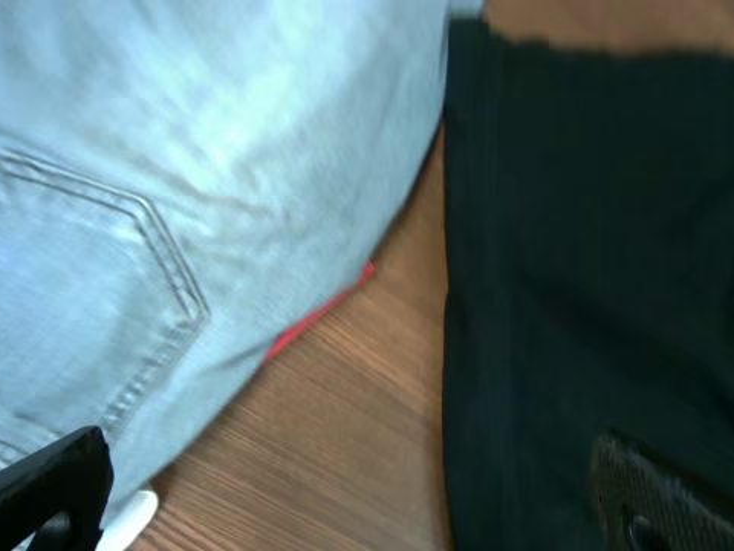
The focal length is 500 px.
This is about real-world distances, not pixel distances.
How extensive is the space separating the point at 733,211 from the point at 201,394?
1.272 feet

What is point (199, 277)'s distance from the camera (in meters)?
0.236

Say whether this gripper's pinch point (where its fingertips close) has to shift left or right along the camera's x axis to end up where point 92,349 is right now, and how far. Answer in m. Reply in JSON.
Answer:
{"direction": "left", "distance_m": 0.120}

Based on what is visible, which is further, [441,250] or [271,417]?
[441,250]

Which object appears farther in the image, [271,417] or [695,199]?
[695,199]

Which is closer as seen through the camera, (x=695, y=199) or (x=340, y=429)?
(x=340, y=429)

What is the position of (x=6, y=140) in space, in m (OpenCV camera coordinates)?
(-0.159, -0.060, 0.214)

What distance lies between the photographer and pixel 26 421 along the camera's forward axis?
8.44 inches

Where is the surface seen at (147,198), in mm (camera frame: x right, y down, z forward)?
(-101, -36, 226)

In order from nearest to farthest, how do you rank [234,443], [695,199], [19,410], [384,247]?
1. [19,410]
2. [234,443]
3. [384,247]
4. [695,199]

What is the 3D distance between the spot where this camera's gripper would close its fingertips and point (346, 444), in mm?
206

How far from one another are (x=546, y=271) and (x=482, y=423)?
0.106m

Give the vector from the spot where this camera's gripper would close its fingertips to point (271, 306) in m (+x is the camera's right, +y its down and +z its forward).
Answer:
(-0.046, -0.018, 0.160)

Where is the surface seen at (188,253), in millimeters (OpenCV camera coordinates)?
(-84, -10, 232)

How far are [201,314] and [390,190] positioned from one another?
12.2 centimetres

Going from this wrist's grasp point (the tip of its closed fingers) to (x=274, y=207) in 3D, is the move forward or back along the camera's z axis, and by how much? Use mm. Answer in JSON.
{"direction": "forward", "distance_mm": 155}

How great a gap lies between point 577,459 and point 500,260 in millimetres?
139

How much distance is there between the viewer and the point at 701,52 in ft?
1.230

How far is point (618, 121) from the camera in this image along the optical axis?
0.351 meters

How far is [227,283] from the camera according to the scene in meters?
0.245

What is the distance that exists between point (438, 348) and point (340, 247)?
0.309 feet

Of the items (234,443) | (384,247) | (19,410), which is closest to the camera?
(19,410)

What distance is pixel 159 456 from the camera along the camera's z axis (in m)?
0.240

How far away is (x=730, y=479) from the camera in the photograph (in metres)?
0.350

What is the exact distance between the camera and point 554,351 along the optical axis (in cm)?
32.5

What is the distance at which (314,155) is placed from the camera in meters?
0.263

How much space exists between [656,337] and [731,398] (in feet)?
0.244
